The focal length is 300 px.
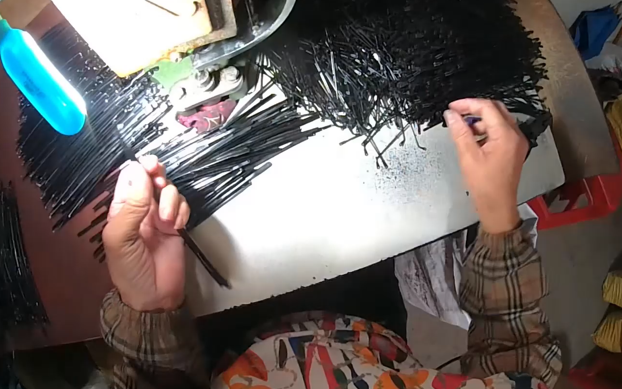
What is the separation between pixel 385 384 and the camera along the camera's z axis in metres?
0.227

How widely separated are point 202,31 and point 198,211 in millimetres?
195

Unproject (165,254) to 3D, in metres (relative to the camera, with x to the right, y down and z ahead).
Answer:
(-0.125, 0.049, 0.228)

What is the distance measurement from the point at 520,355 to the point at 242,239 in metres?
0.320

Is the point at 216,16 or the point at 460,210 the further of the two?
the point at 460,210

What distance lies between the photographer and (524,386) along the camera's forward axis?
0.184 metres

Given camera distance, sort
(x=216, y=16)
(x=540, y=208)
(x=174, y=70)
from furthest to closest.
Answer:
(x=540, y=208) > (x=174, y=70) > (x=216, y=16)

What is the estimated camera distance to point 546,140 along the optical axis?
1.189 feet

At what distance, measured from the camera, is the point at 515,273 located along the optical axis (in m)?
0.241

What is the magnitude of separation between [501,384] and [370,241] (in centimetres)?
20.8

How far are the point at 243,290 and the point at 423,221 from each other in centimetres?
21.6

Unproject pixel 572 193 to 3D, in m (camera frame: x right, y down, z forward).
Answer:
(1.388, -0.016, 1.134)

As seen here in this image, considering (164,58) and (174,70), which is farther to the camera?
(174,70)

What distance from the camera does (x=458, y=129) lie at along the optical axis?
10.92 inches

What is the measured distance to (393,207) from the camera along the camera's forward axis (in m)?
0.324

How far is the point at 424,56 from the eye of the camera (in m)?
0.306

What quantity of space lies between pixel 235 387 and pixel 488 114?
0.378 metres

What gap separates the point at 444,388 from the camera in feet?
0.716

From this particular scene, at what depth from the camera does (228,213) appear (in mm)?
309

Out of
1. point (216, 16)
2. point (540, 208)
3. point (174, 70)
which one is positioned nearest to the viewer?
point (216, 16)

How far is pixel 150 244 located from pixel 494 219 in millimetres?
320

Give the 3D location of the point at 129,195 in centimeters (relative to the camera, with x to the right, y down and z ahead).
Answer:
(-14.3, 0.0, 20.3)
